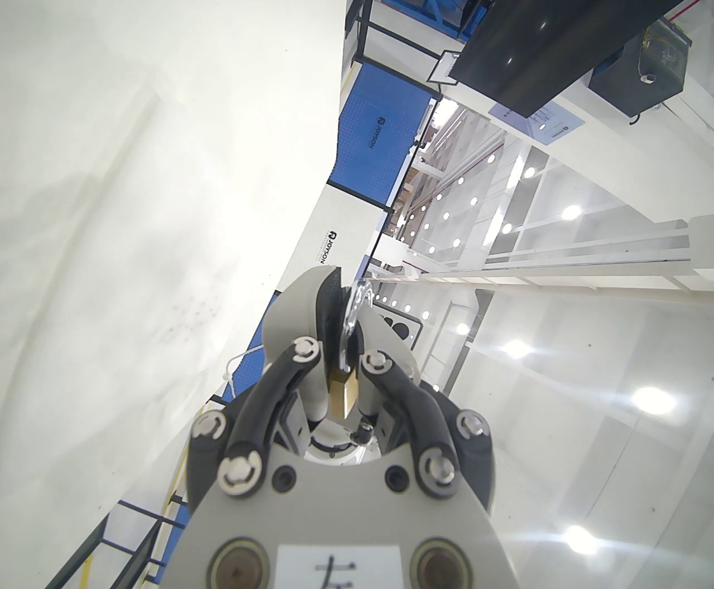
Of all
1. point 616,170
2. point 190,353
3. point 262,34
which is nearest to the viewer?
point 262,34

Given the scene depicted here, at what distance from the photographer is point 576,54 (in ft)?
5.194

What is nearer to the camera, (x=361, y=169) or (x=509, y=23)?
(x=509, y=23)

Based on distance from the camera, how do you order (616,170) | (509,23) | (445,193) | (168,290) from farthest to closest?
(445,193), (616,170), (509,23), (168,290)

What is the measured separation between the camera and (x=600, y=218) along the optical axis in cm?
511.0

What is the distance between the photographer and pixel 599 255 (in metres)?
5.074

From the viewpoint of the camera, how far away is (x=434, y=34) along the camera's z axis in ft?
7.974

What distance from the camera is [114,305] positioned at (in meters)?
0.143

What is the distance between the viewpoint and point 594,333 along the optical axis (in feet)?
16.808

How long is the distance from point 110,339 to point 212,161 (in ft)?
0.419

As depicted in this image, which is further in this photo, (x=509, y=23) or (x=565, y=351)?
(x=565, y=351)

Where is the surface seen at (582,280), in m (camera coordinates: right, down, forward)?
(4.943, -0.313, 5.346)

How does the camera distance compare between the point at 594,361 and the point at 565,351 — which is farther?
the point at 565,351

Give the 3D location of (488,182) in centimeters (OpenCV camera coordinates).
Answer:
(430.5, -343.4, 792.7)

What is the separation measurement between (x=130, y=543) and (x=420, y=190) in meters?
11.217

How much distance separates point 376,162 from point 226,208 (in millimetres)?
3462

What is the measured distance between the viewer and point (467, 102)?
122.92 inches

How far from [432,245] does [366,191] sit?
7.527 m

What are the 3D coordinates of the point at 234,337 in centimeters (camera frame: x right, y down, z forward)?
(-20.1, 7.5, 47.6)

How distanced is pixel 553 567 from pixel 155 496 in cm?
683.9

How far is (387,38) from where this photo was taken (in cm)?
272.6

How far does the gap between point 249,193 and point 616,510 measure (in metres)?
7.024

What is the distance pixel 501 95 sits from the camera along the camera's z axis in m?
2.235
